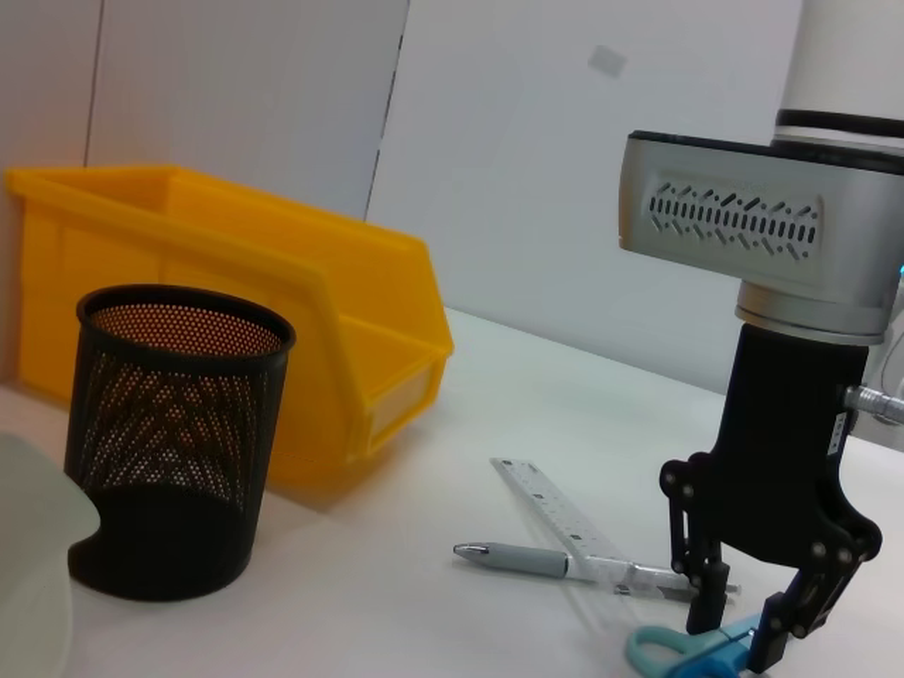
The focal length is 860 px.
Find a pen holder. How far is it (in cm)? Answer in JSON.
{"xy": [180, 366], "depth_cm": 30.4}
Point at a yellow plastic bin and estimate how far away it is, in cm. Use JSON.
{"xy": [353, 283], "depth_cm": 53.5}
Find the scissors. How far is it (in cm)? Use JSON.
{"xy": [716, 653], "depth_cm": 37.9}
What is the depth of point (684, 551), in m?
0.374
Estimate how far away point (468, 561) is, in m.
0.419
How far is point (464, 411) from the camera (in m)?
0.612
